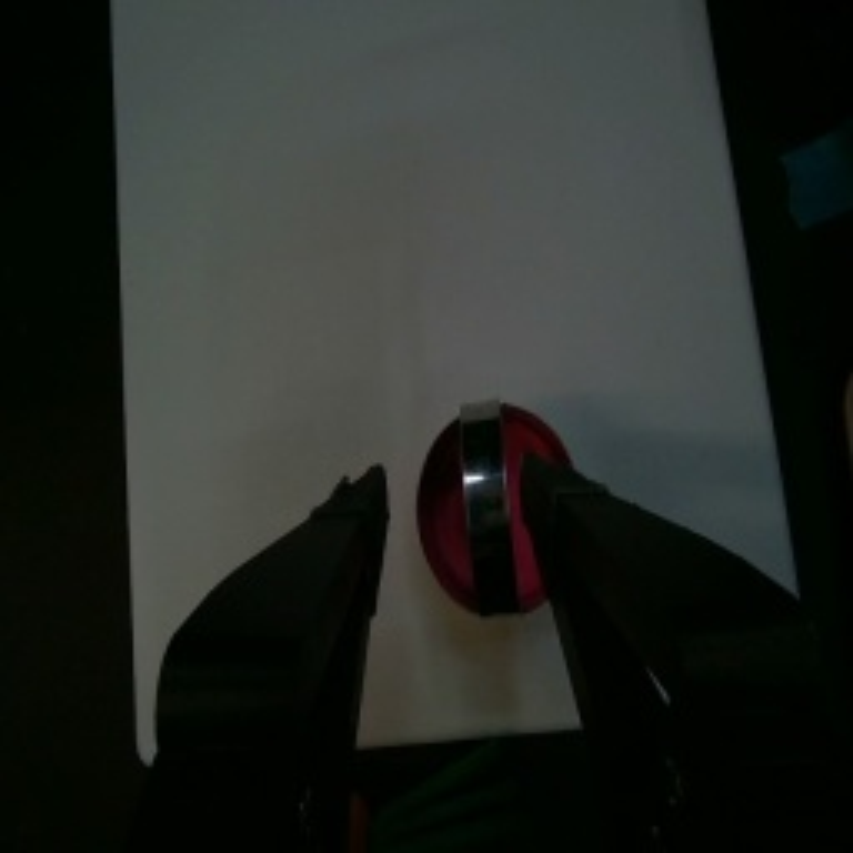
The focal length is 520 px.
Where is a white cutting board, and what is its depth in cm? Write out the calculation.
Pixel: (348, 228)
Endpoints: (127, 380), (756, 354)
Size in the image = sqrt((756 - 127)^2 + (380 - 354)^2) = 630 px
Actual size: about 27.1 cm
Depth = focal length * actual size / size in the image = 520 * 27.1 / 630 = 22.4 cm
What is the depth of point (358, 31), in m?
0.239
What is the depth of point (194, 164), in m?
0.247
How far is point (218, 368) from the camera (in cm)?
23.6
